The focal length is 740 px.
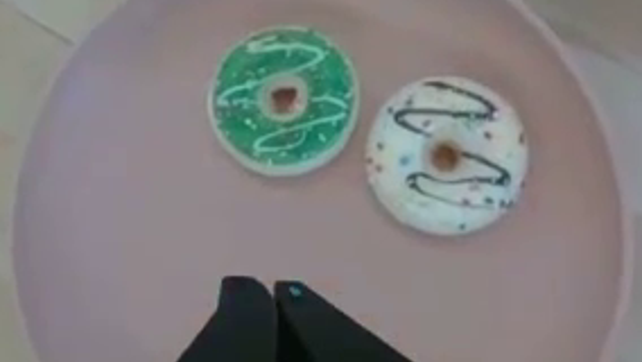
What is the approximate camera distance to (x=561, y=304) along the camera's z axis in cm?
23.3

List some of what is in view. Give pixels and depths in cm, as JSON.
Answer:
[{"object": "pink plate", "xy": [132, 313], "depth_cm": 25.3}, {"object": "white donut", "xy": [448, 159], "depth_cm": 23.5}, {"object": "green donut", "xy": [283, 105], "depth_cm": 24.0}]

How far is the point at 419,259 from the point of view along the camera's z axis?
248 mm

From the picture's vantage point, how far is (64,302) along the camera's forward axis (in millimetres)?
248

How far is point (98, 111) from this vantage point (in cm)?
25.3

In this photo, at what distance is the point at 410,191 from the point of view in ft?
0.769

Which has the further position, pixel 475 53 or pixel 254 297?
pixel 475 53

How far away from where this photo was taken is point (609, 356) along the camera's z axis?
22.4 cm

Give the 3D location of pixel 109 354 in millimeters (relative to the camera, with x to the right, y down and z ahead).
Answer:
(-74, 60, 248)

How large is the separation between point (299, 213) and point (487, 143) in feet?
0.211

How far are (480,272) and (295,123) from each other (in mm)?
75

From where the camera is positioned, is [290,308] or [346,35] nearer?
[290,308]

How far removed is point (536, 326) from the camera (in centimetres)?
23.5

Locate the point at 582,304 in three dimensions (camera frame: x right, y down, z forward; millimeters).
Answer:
(75, 36, 230)

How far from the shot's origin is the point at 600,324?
0.226 metres

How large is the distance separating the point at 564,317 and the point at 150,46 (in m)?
0.160

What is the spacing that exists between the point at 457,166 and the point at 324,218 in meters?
0.047
